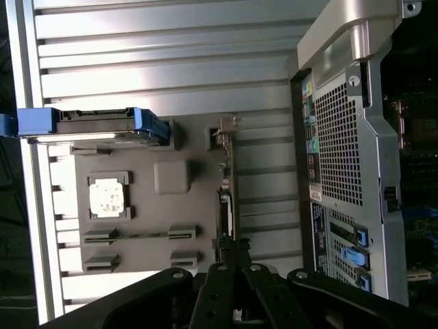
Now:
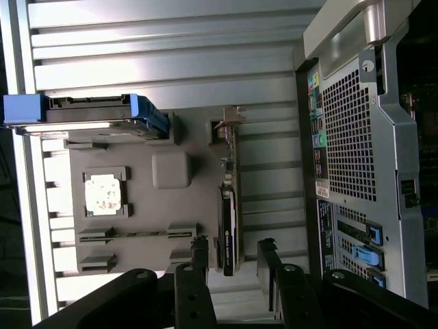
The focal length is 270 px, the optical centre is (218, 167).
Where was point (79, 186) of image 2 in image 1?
[83, 190]
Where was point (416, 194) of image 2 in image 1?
[397, 200]
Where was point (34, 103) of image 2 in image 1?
[45, 116]
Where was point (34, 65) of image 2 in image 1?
[41, 74]
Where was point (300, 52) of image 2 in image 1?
[294, 62]
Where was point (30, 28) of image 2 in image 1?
[37, 39]
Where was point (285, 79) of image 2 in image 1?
[280, 87]
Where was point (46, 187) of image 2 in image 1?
[52, 191]
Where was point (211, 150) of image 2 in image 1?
[210, 155]
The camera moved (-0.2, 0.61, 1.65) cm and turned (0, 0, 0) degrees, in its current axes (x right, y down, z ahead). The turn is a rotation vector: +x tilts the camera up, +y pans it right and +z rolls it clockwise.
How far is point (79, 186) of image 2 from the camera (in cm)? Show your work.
Match in image 1: (83, 190)
Lens distortion: small
Without the rotation = (83, 190) rotated by (0, 0, 0) degrees = (83, 190)
Shift in x = 83 - 79 = 4 px, too small to triangulate
Depth ≈ 34.1 cm
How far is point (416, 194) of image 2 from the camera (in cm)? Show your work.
Match in image 1: (397, 200)
Lens distortion: small
Without the rotation = (397, 200) rotated by (0, 0, 0) degrees = (397, 200)
Shift in x = 397 - 416 = -19 px
Pixels from centre = 397 - 218 = 179 px
Depth = (focal length · move right - pixels from centre · move ahead) / shift = (270 · (-0.2) - 179 · 1.65) / (-19) = (-54 - 295.35) / (-19) = -349.35 / (-19) = 18.4 cm
